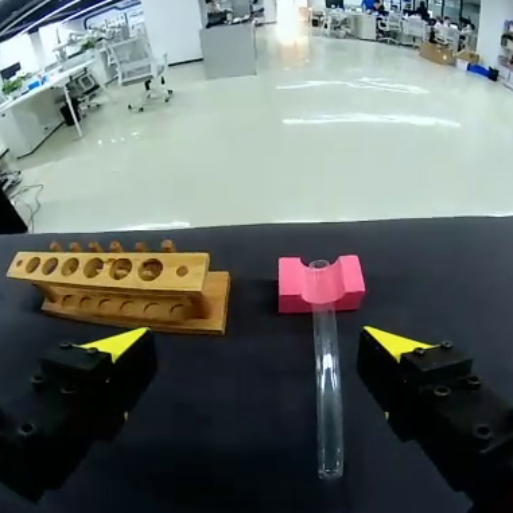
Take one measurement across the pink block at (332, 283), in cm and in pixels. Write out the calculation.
True span ≈ 7.7 cm
Opposite edges: (279, 285), (364, 282)
Span in the image = √((364 - 279)² + (285 - 282)²) = 85 px
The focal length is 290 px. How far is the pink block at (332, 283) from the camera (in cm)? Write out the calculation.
Depth = focal length · true span / span in the image = 290 · 7.7 / 85 = 26.3 cm
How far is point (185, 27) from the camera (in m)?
3.632
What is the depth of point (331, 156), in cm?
192.8
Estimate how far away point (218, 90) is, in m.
3.007
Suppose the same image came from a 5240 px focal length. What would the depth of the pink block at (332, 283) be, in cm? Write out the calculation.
Depth = focal length · true span / span in the image = 5240 · 7.7 / 85 = 474.7 cm
